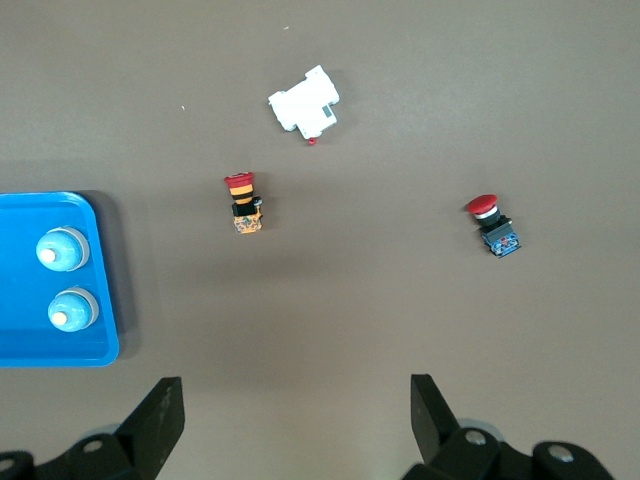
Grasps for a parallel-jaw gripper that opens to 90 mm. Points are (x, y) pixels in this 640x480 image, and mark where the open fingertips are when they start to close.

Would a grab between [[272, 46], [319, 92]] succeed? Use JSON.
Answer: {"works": false, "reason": "finger_hits_object"}

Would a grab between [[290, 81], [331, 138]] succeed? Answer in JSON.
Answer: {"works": true}

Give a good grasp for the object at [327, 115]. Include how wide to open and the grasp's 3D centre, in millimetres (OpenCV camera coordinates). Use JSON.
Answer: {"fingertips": [[290, 137], [335, 79]], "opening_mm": 90, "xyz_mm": [-12, -168, 488]}

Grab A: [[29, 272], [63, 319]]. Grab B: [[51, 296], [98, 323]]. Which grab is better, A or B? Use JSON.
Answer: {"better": "B", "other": "slips"}

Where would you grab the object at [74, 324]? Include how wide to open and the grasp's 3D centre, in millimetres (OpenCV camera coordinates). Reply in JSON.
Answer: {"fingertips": [[59, 284], [93, 330]], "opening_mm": 83, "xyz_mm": [-366, 99, 572]}

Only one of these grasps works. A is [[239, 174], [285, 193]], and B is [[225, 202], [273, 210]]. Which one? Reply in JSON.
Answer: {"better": "B", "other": "finger_hits_object"}

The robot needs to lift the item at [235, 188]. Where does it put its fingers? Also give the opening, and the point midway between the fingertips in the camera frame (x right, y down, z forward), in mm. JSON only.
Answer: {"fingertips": [[228, 205], [269, 198]], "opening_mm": 59, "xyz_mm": [-99, -53, 523]}

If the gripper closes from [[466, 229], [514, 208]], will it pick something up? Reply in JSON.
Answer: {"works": true}

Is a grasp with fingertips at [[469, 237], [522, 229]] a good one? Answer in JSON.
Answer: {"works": true}

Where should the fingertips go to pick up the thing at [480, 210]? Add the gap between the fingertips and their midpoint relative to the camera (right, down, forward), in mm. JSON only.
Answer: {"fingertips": [[471, 235], [513, 213]], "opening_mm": 59, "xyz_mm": [224, -22, 509]}

